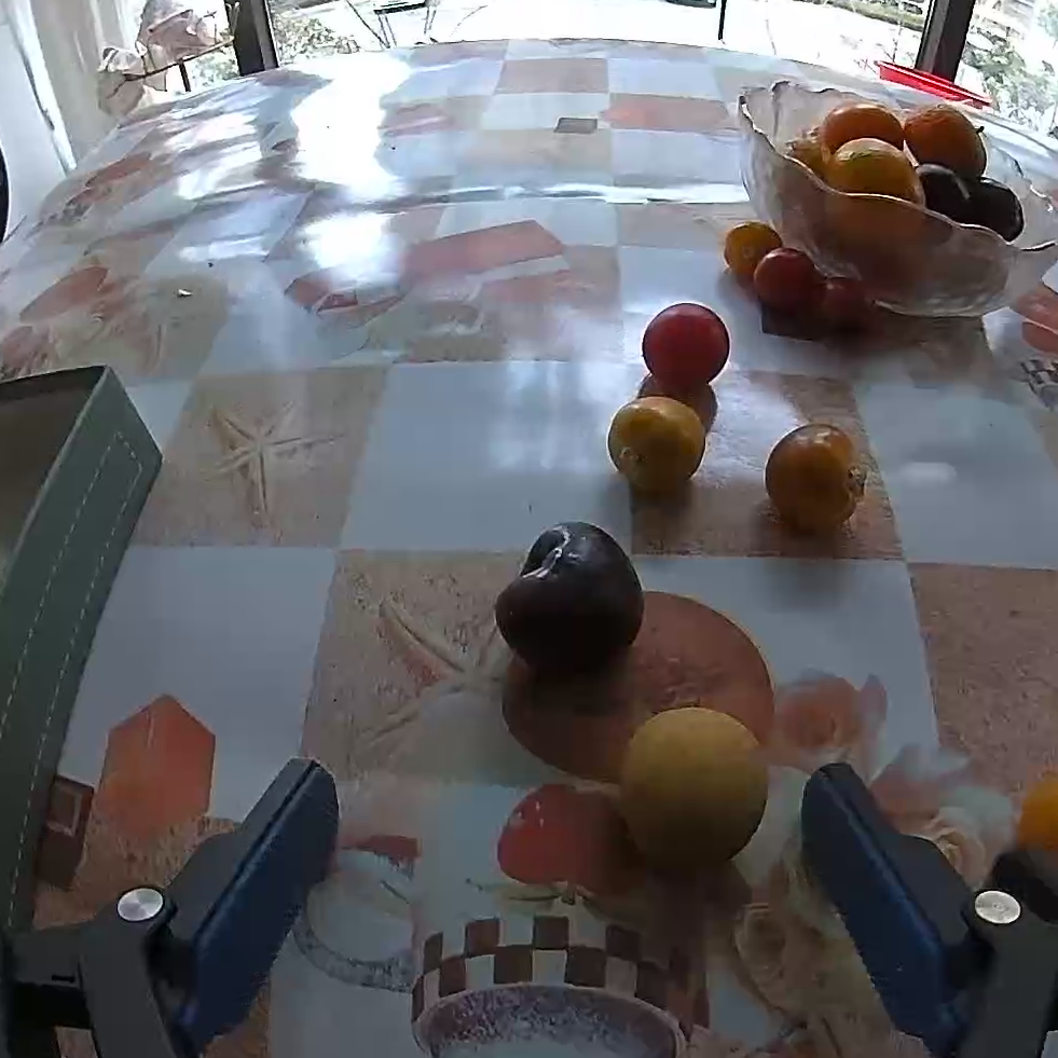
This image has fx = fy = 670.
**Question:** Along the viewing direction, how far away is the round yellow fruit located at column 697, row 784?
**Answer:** It's roughly 9.9 centimeters from the lens.

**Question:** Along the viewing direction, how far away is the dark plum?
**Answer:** It's roughly 11.5 centimeters from the lens.

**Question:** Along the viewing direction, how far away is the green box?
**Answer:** It's roughly 13.1 centimeters from the lens.

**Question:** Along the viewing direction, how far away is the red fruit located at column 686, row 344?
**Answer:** It's roughly 15.7 centimeters from the lens.

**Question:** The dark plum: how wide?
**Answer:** I'd put it at 2.5 centimeters.

